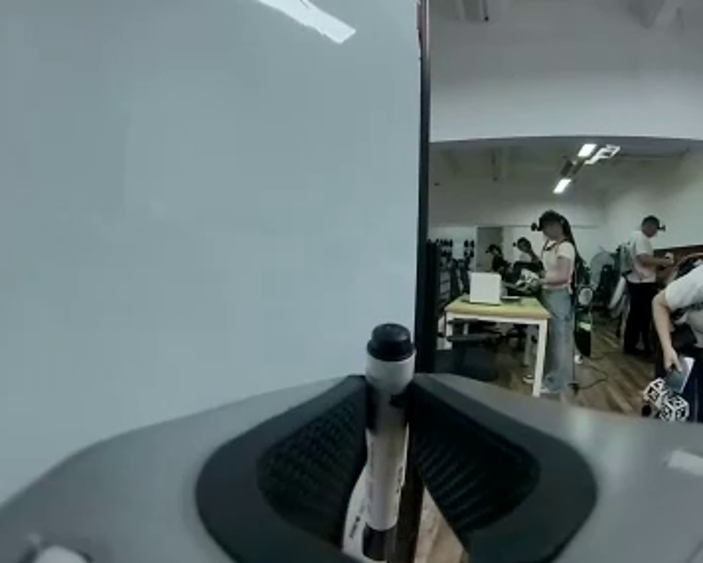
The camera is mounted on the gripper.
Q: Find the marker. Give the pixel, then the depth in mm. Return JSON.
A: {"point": [384, 429], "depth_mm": 113}
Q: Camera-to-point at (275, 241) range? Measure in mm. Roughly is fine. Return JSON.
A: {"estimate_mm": 191}
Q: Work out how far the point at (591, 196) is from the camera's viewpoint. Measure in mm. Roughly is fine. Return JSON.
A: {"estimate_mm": 3359}
